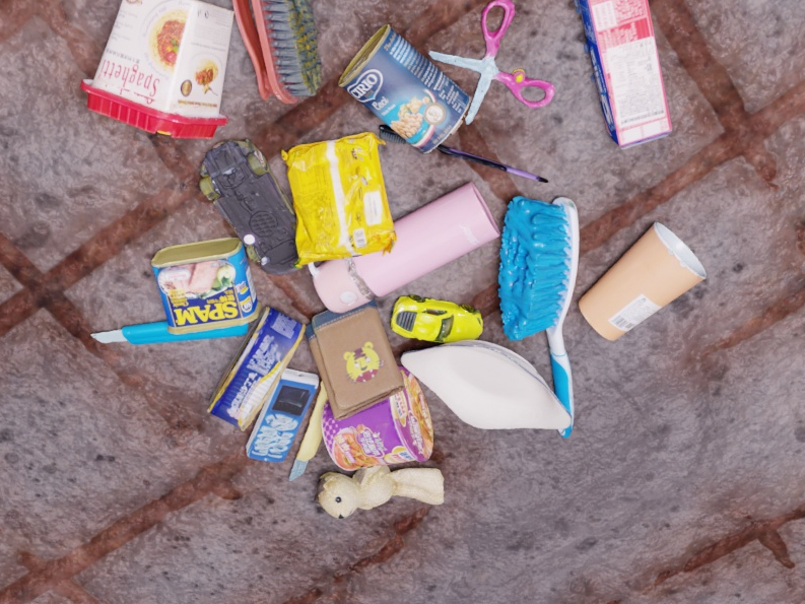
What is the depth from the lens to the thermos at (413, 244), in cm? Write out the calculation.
Opposite edges: (318, 295), (488, 207)
Physical size across the line of sight ≈ 20.2 cm
Size in the image = sqrt((488 - 318)^2 + (295 - 207)^2) = 191 px
Focal length ≈ 930 px
Distance = focal length * physical size / size in the image = 930 * 20.2 / 191 = 98.4 cm
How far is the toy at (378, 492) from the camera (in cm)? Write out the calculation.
Opposite edges: (316, 497), (444, 480)
Physical size across the line of sight ≈ 15.4 cm
Size in the image = sqrt((444 - 316)^2 + (497 - 480)^2) = 129 px
Distance = focal length * physical size / size in the image = 930 * 15.4 / 129 = 111.0 cm
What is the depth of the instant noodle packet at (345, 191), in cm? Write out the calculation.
Opposite edges: (328, 140), (346, 257)
Physical size across the line of sight ≈ 12.0 cm
Size in the image = sqrt((346 - 328)^2 + (257 - 140)^2) = 118 px
Distance = focal length * physical size / size in the image = 930 * 12.0 / 118 = 94.6 cm
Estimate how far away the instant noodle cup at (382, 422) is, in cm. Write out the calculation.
Opposite edges: (321, 422), (432, 422)
Physical size across the line of sight ≈ 12.6 cm
Size in the image = 432 - 321 = 111 px
Distance = focal length * physical size / size in the image = 930 * 12.6 / 111 = 105.6 cm
